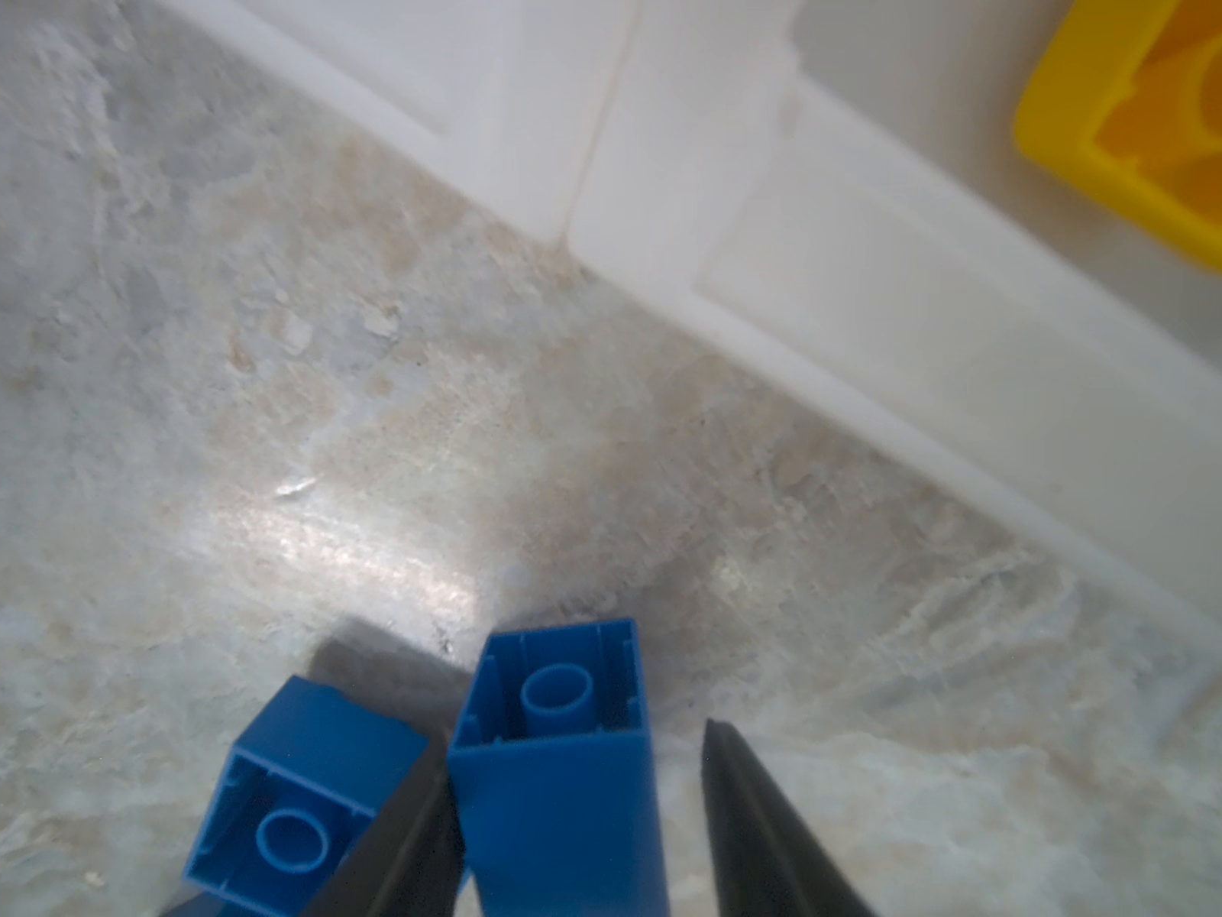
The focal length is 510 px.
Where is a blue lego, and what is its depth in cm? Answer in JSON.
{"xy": [551, 766], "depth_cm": 7.8}
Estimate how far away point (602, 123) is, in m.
0.049
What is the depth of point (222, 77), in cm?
8.8
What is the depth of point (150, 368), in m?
0.099
